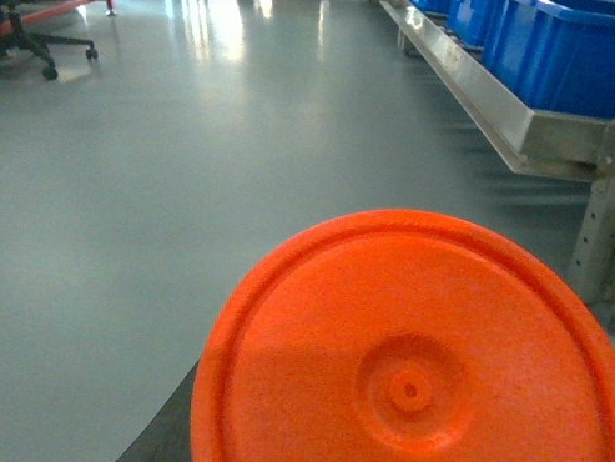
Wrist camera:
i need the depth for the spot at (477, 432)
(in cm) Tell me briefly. Somewhere near 6.5 centimeters.
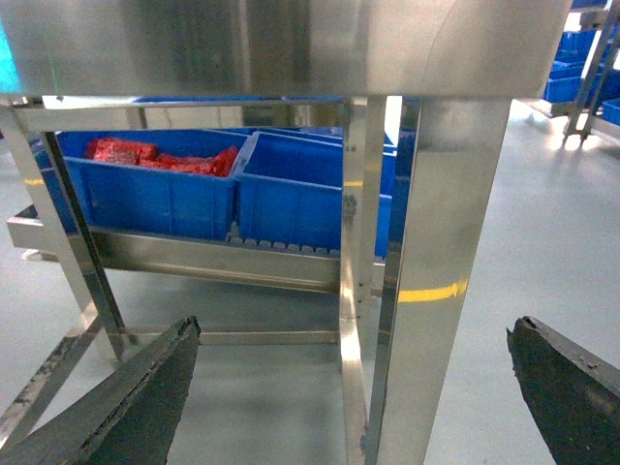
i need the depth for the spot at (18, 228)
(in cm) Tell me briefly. Somewhere near 87.2 centimeters.
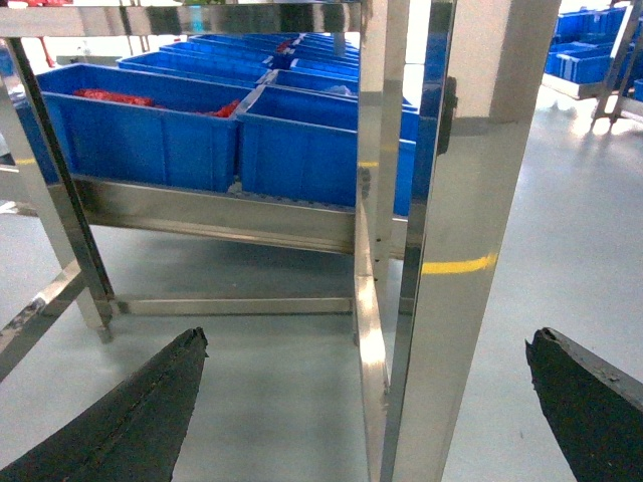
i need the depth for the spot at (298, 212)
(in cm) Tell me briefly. Somewhere near 86.4 centimeters.
